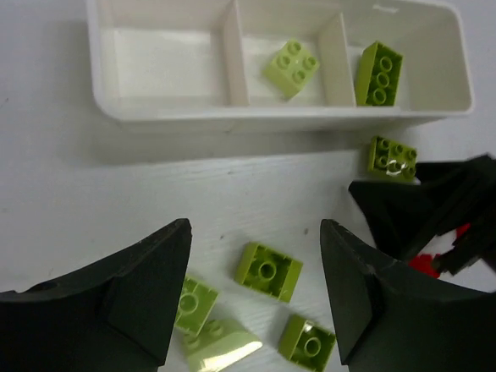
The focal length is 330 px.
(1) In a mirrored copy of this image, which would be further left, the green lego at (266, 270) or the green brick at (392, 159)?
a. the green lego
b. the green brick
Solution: b.
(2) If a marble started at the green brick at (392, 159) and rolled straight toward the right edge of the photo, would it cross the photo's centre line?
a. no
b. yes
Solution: a.
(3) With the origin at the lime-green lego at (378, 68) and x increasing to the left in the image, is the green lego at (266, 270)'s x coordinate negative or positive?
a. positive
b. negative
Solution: a.
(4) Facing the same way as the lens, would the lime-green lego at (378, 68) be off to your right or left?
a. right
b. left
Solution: a.
